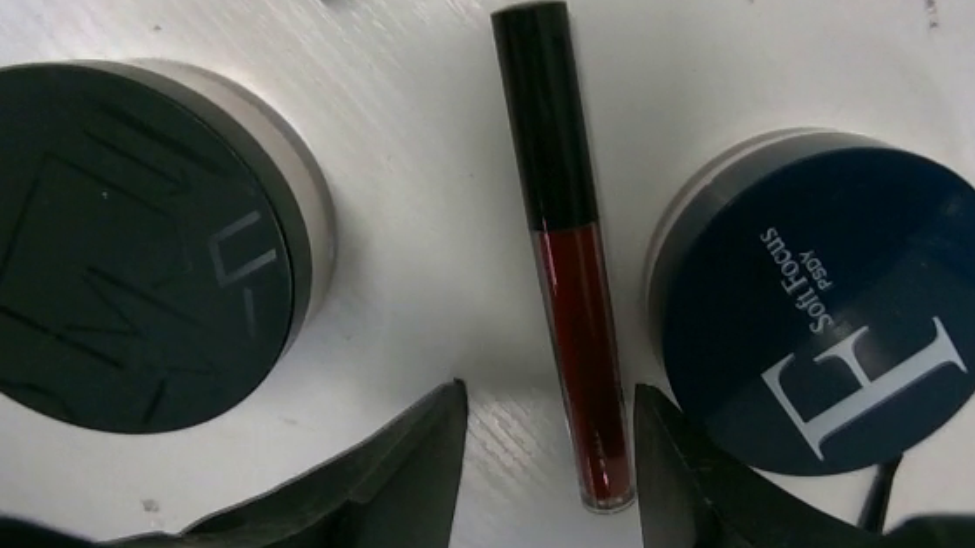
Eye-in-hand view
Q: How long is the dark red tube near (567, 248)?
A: ~4.1 in
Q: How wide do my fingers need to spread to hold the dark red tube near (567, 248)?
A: ~0.5 in
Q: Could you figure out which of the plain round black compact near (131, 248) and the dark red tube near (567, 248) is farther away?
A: the dark red tube
